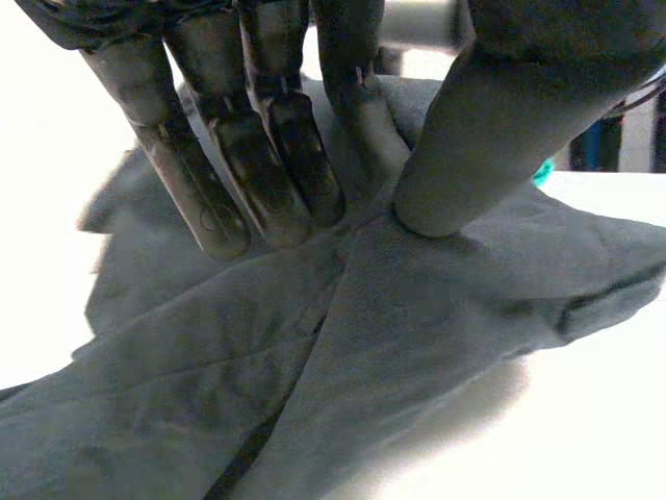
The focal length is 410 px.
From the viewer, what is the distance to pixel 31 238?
58.3 cm

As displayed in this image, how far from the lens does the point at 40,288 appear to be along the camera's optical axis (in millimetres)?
599

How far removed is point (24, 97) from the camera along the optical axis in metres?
0.552

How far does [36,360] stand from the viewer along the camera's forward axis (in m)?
0.397

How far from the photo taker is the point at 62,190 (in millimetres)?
597

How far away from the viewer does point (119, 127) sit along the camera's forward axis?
2.070ft

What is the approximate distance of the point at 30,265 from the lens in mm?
587

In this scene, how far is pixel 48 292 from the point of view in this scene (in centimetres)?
60.2

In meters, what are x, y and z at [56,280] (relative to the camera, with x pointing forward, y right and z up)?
(0.611, -0.418, -0.041)

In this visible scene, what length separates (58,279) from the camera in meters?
0.613

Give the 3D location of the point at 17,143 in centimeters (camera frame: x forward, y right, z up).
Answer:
(55.4, -43.4, 15.1)

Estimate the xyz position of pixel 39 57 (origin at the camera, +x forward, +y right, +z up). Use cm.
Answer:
(55.4, -40.4, 26.8)
